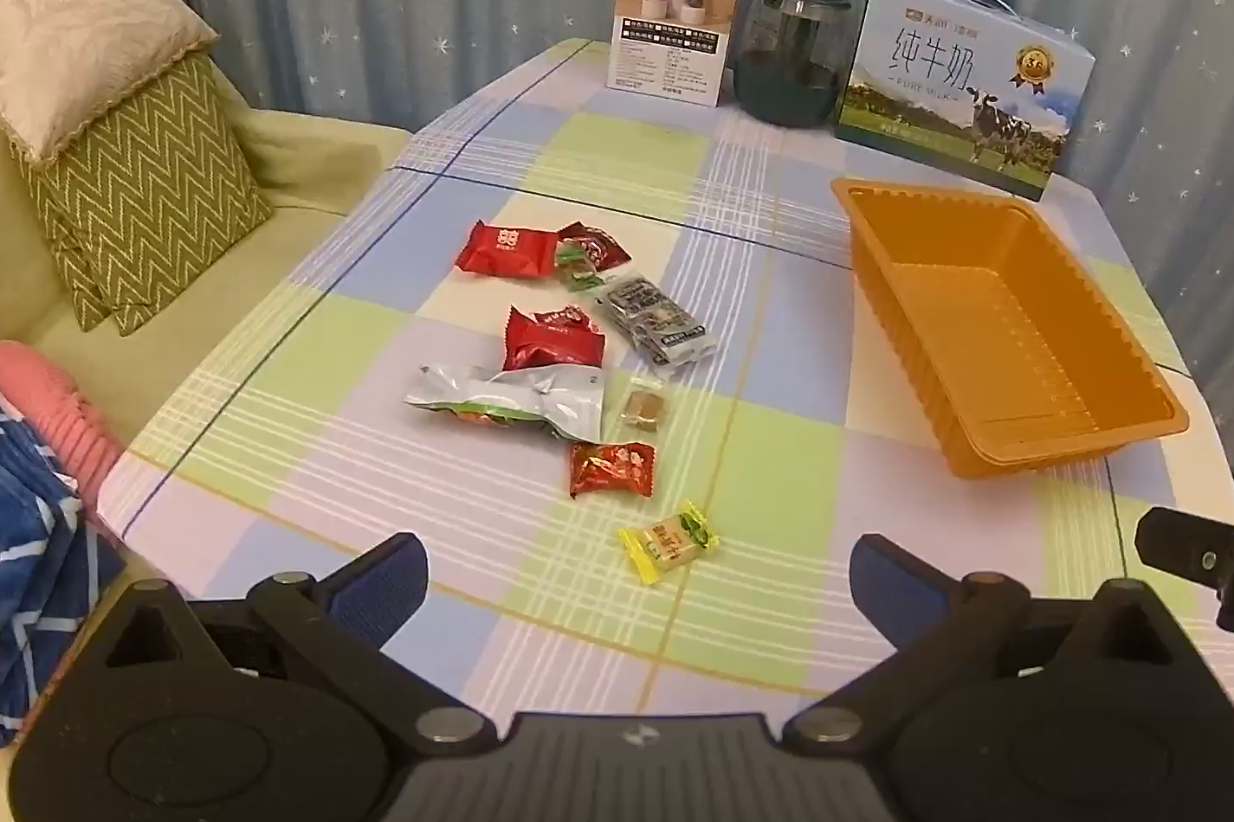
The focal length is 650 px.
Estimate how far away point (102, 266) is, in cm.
75.2
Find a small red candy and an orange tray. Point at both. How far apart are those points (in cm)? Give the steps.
Small red candy: pixel (494, 250), depth ≈ 44.4 cm
Orange tray: pixel (1024, 368), depth ≈ 44.8 cm
Offset across the image ≈ 41.6 cm
Depth offset = 44.8 - 44.4 = 0.4 cm
Total distance = √(offset across the image² + depth offset²) = √(41.6² + 0.4²) = 41.6 cm
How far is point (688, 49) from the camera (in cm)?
66.1
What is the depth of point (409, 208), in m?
0.507
